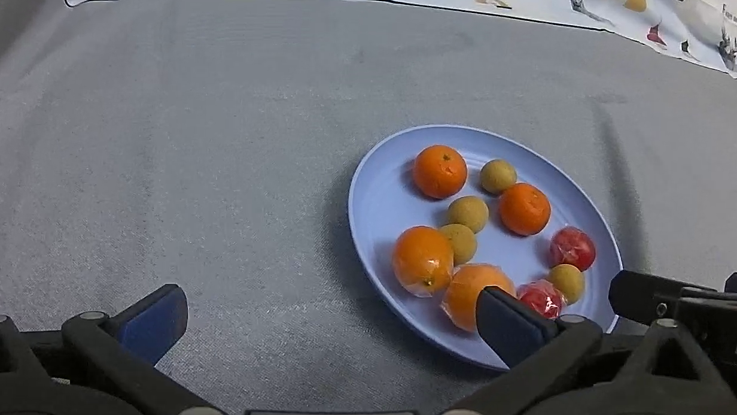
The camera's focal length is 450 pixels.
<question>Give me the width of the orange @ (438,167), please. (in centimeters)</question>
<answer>Approx. 3.7 centimeters</answer>
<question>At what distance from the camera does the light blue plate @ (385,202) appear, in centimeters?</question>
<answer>Approx. 29.6 centimeters</answer>
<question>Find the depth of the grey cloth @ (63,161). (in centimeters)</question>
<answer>Approx. 26.9 centimeters</answer>
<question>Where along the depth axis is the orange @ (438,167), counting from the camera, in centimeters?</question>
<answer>Approx. 29.4 centimeters</answer>
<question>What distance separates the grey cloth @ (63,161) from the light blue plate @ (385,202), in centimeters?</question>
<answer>Approx. 22.6 centimeters</answer>
